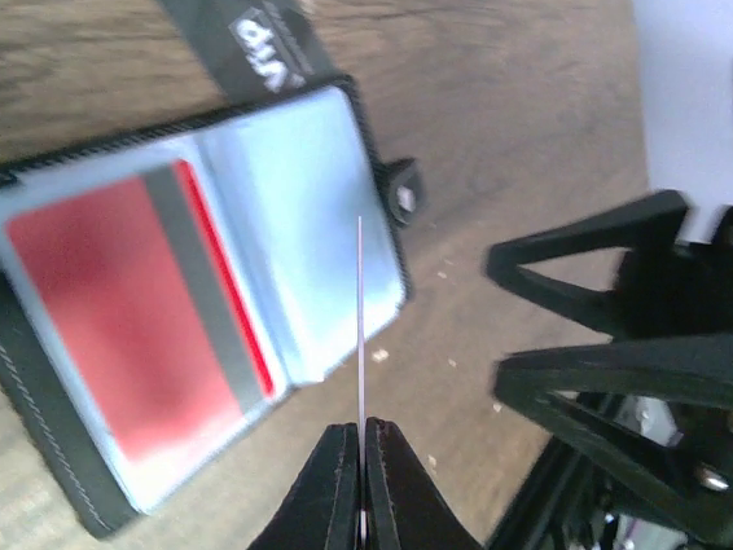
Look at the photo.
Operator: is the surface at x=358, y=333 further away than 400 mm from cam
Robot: No.
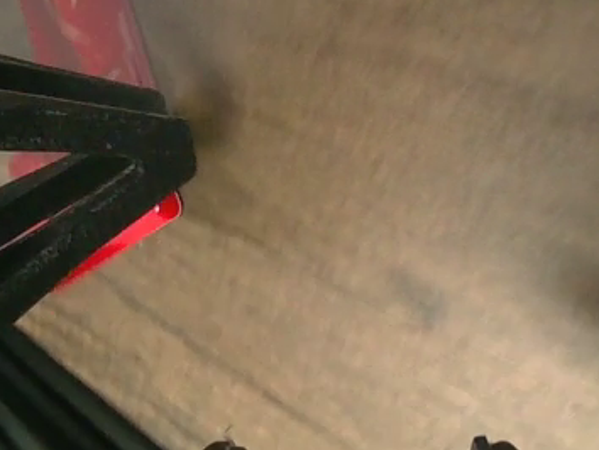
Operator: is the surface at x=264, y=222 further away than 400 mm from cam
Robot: No.
